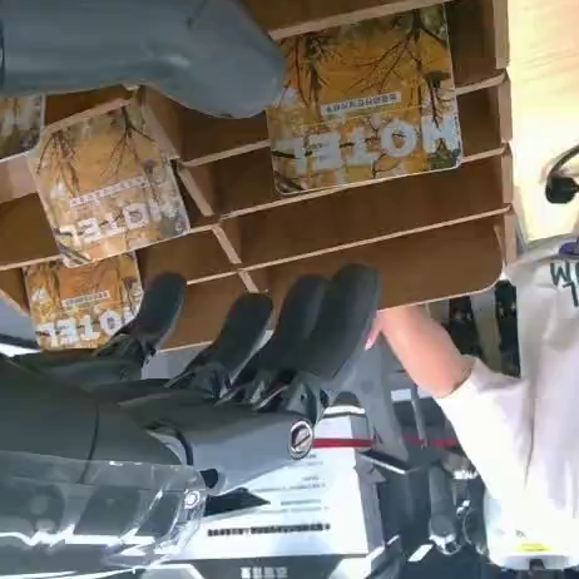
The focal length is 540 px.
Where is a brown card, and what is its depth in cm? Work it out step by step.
Location: (361, 114)
Opposite edges: (267, 115), (452, 85)
Span in the image = sqrt((452 - 267)^2 + (115 - 85)^2) = 187 px
Actual span: about 5.3 cm
Distance from the camera = focal length * actual span / span in the image = 540 * 5.3 / 187 = 15.3 cm
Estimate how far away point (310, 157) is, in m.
0.157
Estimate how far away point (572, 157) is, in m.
0.385
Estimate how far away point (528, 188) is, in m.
0.435
